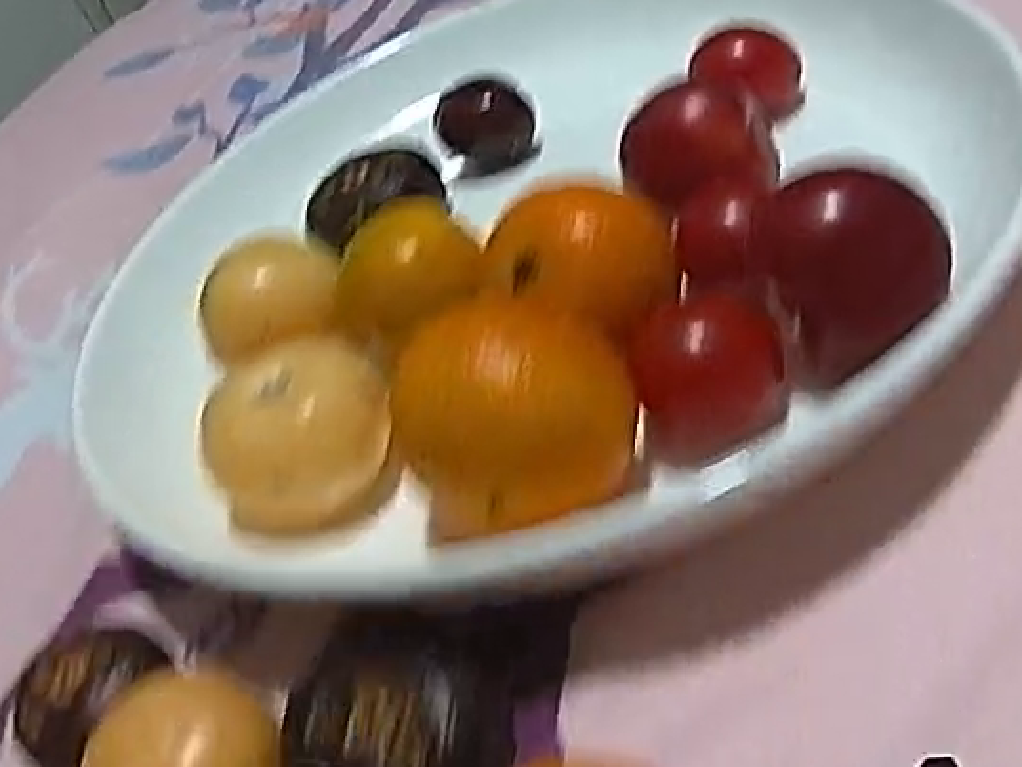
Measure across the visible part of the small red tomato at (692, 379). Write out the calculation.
Real size ~ 2.9 cm
Edge pixels: (637, 393), (783, 358)
Apparent size = sqrt((783 - 637)**2 + (393 - 358)**2) = 150 px
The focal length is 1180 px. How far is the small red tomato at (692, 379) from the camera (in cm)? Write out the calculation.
Depth = focal length * real size / apparent size = 1180 * 2.9 / 150 = 22.8 cm
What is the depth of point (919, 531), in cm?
22.2
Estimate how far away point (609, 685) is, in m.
0.219
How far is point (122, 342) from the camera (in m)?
0.306
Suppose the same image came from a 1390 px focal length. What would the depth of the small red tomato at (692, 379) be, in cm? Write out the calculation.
Depth = focal length * real size / apparent size = 1390 * 2.9 / 150 = 26.9 cm
